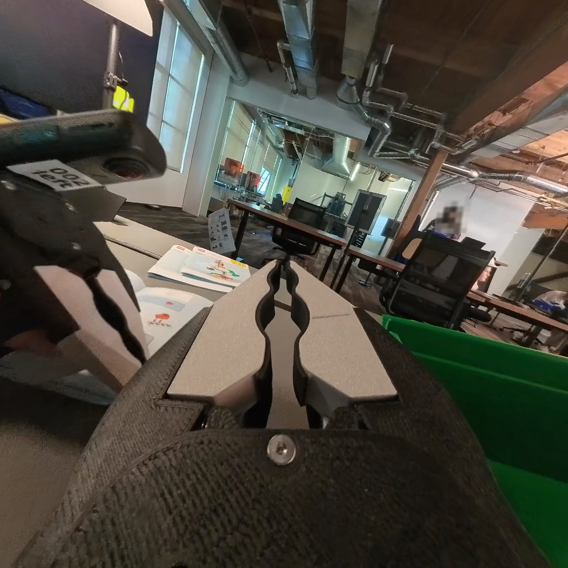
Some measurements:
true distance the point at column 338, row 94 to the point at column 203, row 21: 2.20 metres
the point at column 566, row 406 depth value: 0.18 metres
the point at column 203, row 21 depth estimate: 3.20 metres
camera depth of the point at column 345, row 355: 0.08 metres
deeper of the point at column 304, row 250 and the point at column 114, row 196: the point at column 304, row 250
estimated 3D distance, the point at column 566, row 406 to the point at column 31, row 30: 2.29 metres
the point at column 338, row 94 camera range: 4.02 metres
